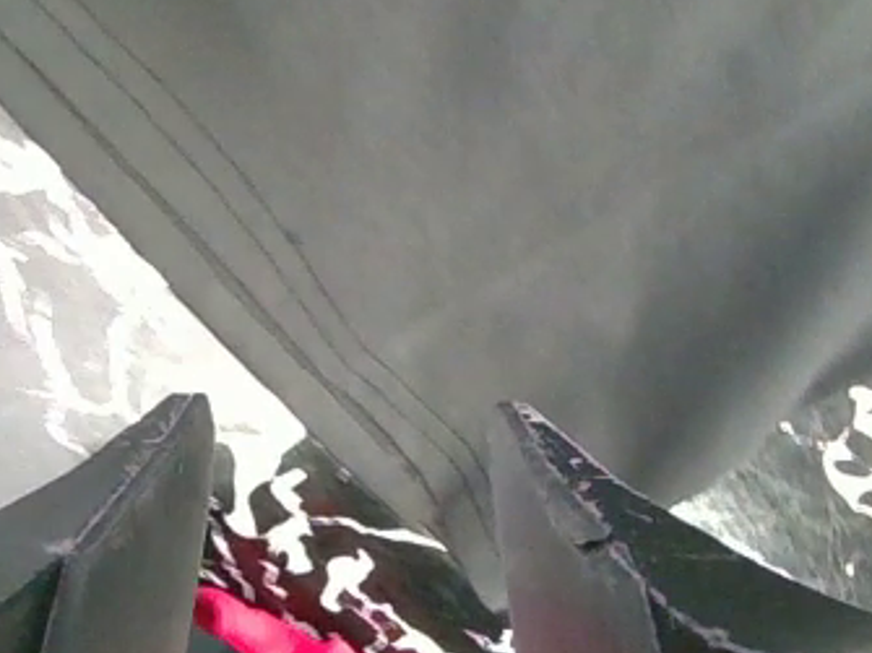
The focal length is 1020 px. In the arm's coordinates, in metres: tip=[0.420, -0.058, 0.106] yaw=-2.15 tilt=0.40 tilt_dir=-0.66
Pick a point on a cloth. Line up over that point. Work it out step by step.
Cloth: at (633, 50)
Spot straight below the gripper: (341, 194)
Error right in the image ~ 0.063 m
Error up in the image ~ 0.034 m
Image right, in the arm's axes = (cos(yaw), sin(yaw)) = (cos(-2.15), sin(-2.15)) = (-0.547, -0.837)
Image up, in the arm's axes = (-sin(yaw), cos(yaw)) = (0.837, -0.547)
Move = error right * image right + error up * image up = 0.063 * (-0.547, -0.837) + 0.034 * (0.837, -0.547) = (-0.006, -0.071) m
Goal = tip + move = (0.420, -0.058) + (-0.006, -0.071) = (0.414, -0.129) m
Length of the move = sqrt((-0.006)**2 + (-0.071)**2) = 0.071 m
Already lined up (within 0.02 m)? 0.071 >= 0.02, so no
